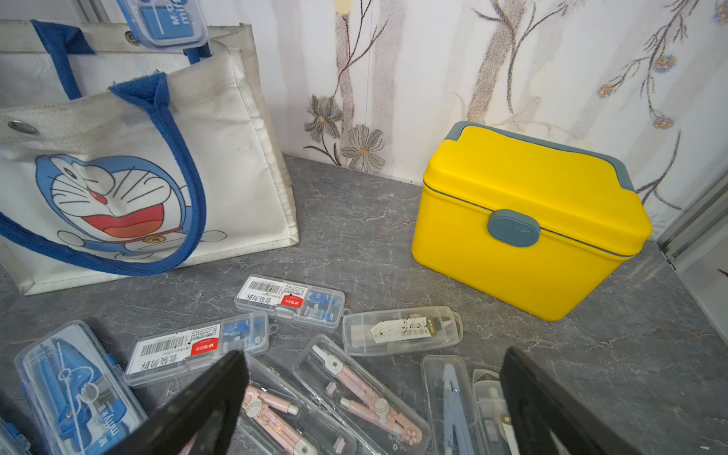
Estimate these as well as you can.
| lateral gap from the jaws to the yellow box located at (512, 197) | right: 0.141 metres |
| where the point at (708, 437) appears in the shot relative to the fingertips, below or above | below |
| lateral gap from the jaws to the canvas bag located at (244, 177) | left: 0.147 metres |
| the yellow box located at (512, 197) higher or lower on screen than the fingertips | higher |
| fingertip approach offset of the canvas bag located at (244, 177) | 0.224 metres |
